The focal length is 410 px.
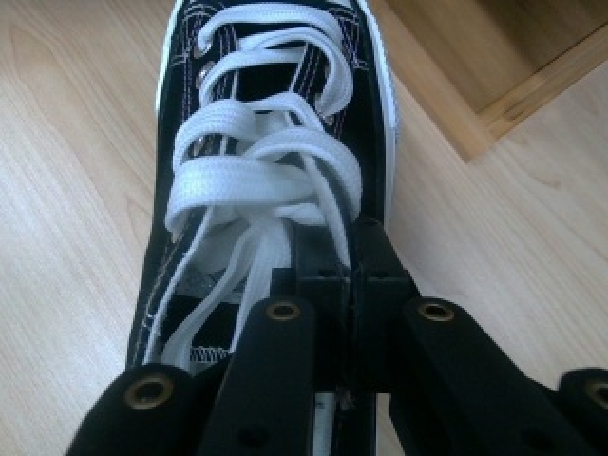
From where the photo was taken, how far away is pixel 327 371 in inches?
3.22

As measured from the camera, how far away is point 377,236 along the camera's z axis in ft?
0.313

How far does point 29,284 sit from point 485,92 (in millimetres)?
291

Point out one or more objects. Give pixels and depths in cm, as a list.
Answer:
- sneaker [272, 114]: 11.6 cm

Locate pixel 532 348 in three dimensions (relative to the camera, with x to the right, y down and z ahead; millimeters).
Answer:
(134, 71, 244)

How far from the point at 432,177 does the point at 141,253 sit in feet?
0.580

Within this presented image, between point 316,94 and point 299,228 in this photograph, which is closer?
point 299,228

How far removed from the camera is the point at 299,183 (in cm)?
10.2

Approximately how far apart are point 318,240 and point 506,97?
22.8 cm

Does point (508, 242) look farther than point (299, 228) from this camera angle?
Yes

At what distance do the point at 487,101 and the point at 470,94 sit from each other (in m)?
0.012

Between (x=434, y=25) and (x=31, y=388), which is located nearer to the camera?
(x=31, y=388)

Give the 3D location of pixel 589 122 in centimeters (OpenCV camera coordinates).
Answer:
(19.0, -7.0, 27.8)

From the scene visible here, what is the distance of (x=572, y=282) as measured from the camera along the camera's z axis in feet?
0.838

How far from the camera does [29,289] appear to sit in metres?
0.214

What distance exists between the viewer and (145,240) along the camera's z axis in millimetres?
226

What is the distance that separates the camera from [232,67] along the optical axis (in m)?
0.126

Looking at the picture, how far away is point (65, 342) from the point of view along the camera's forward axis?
0.211m
